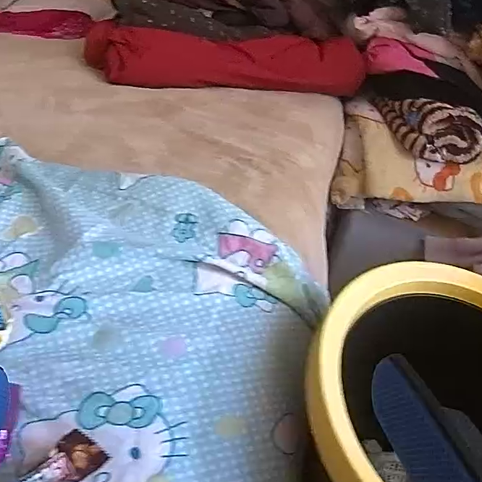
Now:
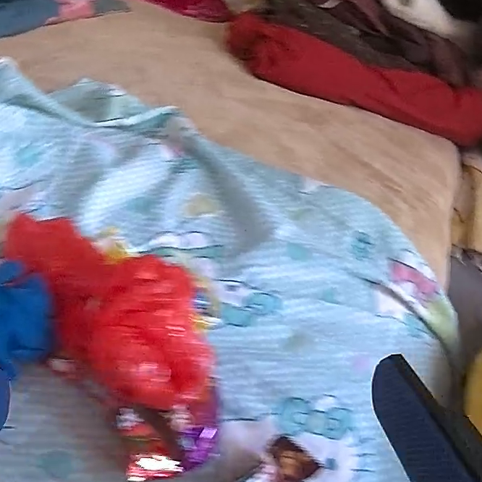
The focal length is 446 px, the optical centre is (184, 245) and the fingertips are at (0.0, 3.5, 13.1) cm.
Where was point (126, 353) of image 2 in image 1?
out of view
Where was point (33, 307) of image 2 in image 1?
out of view
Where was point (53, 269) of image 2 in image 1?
out of view
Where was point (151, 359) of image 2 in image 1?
out of view
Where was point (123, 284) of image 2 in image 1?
out of view
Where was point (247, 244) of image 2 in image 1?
[59, 253]
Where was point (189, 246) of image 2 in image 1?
[7, 268]
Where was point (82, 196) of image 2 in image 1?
out of view
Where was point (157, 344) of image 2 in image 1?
out of view
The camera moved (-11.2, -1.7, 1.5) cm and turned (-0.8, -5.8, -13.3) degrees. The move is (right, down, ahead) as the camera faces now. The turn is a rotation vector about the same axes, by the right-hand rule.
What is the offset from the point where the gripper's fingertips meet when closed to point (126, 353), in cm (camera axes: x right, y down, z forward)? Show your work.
Same point in image 1: out of view, so can't triangulate
Depth ≈ 18.3 cm
Right of the camera ≈ -2.5 cm
Down from the camera ≈ 4.6 cm
Offset = (right, down, depth) − fingertips = (-2.5, 4.6, 18.3) − (0.0, 3.5, 13.1) = (-2.5, 1.1, 5.2) cm
Would closing now pinch that exact spot? no
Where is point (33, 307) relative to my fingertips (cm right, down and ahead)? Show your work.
Same point in image 1: out of view, so can't triangulate
Depth ≈ 21.9 cm
Right of the camera ≈ -7.8 cm
Down from the camera ≈ 3.2 cm
Offset = (right, down, depth) − fingertips = (-7.8, 3.2, 21.9) − (0.0, 3.5, 13.1) = (-7.8, -0.3, 8.8) cm
Would closing now pinch that exact spot? no
